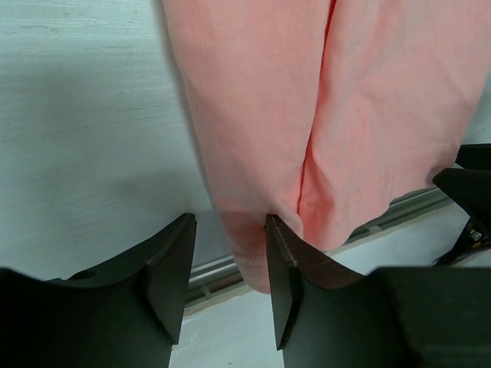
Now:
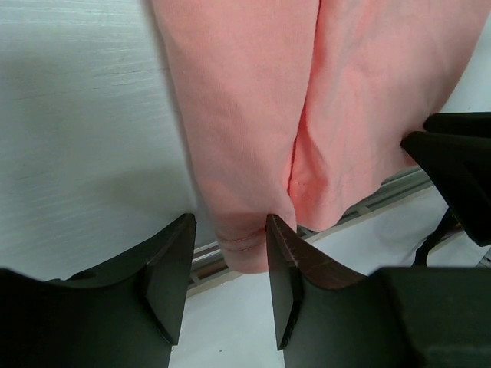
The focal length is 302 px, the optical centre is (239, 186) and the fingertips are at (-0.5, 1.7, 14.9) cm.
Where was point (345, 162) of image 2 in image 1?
[352, 185]
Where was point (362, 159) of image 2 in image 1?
[370, 181]
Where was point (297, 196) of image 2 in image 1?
[306, 216]
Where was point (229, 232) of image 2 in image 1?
[244, 248]
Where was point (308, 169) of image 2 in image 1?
[316, 192]
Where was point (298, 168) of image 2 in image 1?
[306, 190]
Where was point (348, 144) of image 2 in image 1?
[355, 167]
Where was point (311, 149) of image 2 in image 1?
[317, 173]
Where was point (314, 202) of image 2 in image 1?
[321, 222]
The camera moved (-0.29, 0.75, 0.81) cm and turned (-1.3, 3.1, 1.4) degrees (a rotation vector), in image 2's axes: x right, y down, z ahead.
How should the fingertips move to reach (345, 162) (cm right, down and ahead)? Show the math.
Match in image 1: (352, 185)
Lens distortion: small
Corrected for the turn = (352, 185) rotated by (1.3, -3.1, -1.4) degrees = (334, 176)
Disparity in y = 176 - 162 = 14 px
Pixels from centre = 176 - 186 = -10 px
Depth = (focal length * move down - pixels from centre * move ahead) / disparity = (302 * 0.75 - (-10) * 0.81) / 14 = (226.5 - (-8.1)) / 14 = 234.6 / 14 = 16.8 cm
Right of the camera = (x - centre x) * depth / focal length = (345 - 239) * 16.8 / 302 = 5.9 cm
Down from the camera = (y - centre y) * depth / focal length = (162 - 186) * 16.8 / 302 = -1.3 cm
Offset = (right, down, depth) - fingertips = (5.9, -1.3, 16.8) - (-0.5, 1.7, 14.9) = (6.4, -3.0, 1.9) cm
Between the fingers? no
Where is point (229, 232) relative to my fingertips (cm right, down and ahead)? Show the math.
Match in image 1: (244, 248)
Lens distortion: small
Corrected for the turn = (244, 248) rotated by (1.3, -3.1, -1.4) degrees = (229, 241)
Disparity in y = 241 - 232 = 9 px, too small to triangulate
Estimated depth ≈ 15.5 cm
Right of the camera = (x - centre x) * depth / focal length = (229 - 239) * 15.5 / 302 = -0.5 cm
Down from the camera = (y - centre y) * depth / focal length = (232 - 186) * 15.5 / 302 = 2.4 cm
Offset = (right, down, depth) - fingertips = (-0.5, 2.4, 15.5) - (-0.5, 1.7, 14.9) = (0.0, 0.7, 0.6) cm
Between the fingers? yes
